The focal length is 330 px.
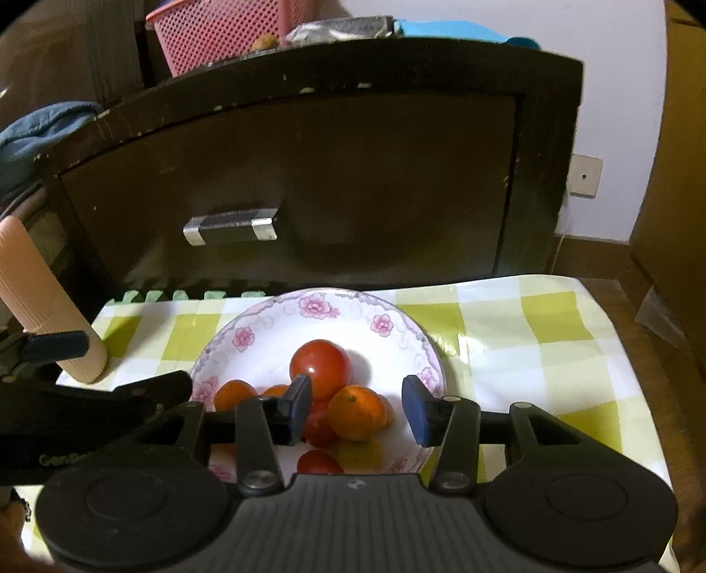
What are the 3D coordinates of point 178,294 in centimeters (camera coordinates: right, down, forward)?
(-20.1, -1.3, 33.4)

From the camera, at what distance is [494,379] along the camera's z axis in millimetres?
224

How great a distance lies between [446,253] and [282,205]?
14.1 cm

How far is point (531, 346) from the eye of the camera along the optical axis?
0.757ft

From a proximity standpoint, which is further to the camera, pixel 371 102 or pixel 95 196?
pixel 95 196

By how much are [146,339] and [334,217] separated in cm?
23.2

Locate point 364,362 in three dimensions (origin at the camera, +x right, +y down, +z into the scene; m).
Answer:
(0.006, 0.042, 0.245)

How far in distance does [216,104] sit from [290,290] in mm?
187

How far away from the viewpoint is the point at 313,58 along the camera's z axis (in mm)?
165

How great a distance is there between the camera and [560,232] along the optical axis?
639 mm

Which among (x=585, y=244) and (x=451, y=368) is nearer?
(x=451, y=368)

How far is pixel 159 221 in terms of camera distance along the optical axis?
0.274 metres

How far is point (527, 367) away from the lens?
8.74 inches

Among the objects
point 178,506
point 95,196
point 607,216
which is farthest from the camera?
point 607,216

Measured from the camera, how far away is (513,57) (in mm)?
144

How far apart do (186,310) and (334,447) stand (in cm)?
22.3

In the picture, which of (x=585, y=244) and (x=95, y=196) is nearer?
(x=95, y=196)

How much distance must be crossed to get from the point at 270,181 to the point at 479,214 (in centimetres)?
16.5

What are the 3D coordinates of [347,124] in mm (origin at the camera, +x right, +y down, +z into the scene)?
(-6, -124, 200)

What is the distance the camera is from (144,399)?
111mm

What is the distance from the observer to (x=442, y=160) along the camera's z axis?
21.0cm

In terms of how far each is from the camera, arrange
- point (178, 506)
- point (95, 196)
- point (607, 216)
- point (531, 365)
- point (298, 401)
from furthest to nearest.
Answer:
1. point (607, 216)
2. point (95, 196)
3. point (531, 365)
4. point (298, 401)
5. point (178, 506)

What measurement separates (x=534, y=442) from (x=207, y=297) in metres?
0.330
